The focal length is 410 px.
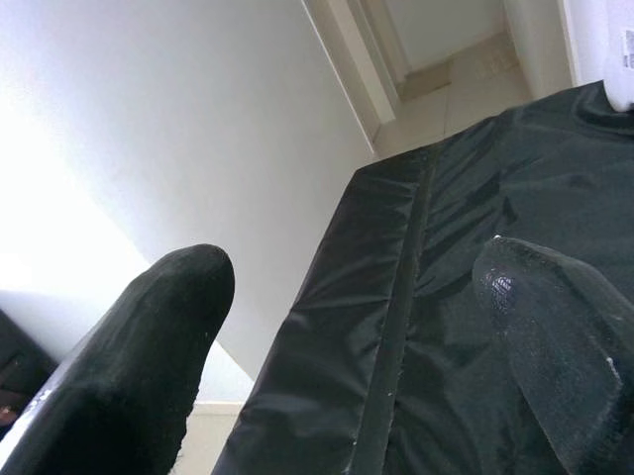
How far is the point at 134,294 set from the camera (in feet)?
0.235

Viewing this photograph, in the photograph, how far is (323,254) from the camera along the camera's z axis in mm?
432

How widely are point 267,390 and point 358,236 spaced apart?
19.0 centimetres

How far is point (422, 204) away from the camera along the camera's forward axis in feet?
1.365

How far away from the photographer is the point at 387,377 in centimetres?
26.2

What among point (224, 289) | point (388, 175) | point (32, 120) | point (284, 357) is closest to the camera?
point (224, 289)

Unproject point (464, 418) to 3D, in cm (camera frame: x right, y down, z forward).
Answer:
(7.9, 9.8, 21.5)

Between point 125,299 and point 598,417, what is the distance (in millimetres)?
80

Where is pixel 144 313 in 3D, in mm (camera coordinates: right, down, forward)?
(-30, 13, 68)

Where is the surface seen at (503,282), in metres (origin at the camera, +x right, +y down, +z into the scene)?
(0.040, 0.010, 0.085)

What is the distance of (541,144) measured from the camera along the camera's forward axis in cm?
37.8

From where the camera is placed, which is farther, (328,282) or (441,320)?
(328,282)

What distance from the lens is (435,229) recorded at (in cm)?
37.0

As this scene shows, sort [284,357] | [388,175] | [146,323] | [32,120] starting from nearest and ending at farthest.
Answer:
[146,323], [284,357], [388,175], [32,120]

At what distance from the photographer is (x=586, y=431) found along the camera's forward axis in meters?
0.064

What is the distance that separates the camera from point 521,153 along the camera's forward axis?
1.259ft

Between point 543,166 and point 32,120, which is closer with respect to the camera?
point 543,166

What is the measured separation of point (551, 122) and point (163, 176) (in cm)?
81.4

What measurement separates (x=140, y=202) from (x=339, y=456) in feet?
2.638

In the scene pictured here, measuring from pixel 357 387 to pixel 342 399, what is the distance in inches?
0.50

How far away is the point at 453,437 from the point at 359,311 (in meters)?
0.134

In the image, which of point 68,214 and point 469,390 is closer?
point 469,390

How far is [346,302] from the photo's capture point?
13.71 inches
